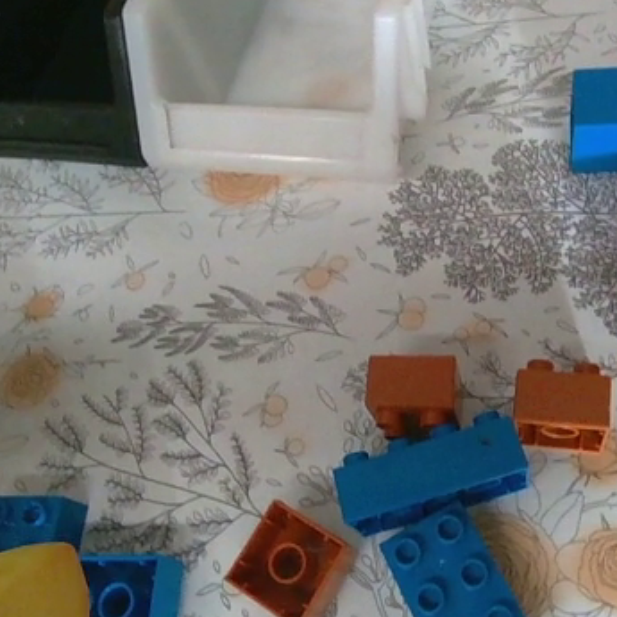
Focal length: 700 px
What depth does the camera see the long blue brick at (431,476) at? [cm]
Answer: about 23.1 cm
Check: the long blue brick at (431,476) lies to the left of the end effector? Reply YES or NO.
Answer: NO
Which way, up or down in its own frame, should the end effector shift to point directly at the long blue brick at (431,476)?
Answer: down
